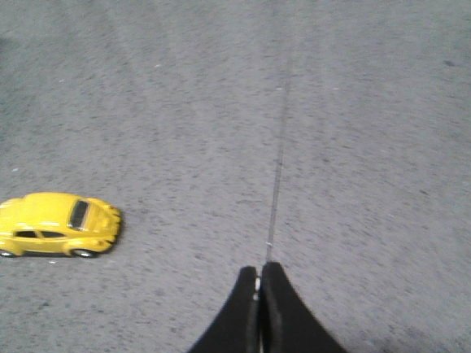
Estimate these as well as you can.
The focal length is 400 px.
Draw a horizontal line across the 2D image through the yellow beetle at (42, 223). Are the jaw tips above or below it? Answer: below
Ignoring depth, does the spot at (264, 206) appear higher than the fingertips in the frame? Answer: yes
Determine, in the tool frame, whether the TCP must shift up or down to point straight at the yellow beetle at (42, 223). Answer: down
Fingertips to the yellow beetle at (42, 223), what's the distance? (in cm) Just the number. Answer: 25.4
